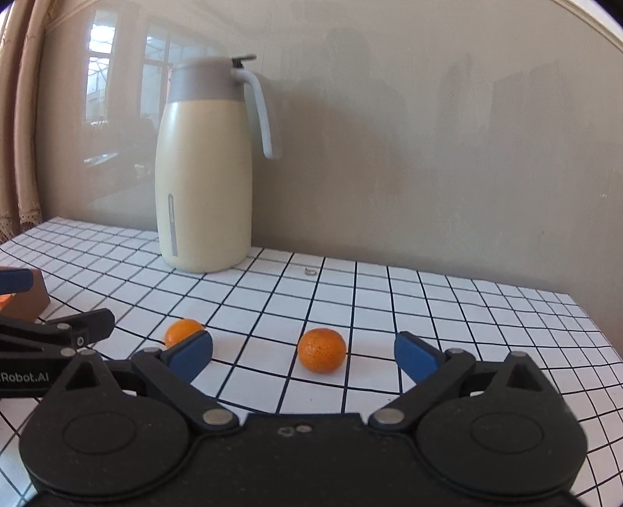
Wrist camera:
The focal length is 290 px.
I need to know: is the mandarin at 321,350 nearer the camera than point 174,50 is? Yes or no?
Yes

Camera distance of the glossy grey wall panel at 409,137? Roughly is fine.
About 0.36 m

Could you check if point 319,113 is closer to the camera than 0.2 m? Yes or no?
No

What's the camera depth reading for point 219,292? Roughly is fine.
About 0.33 m

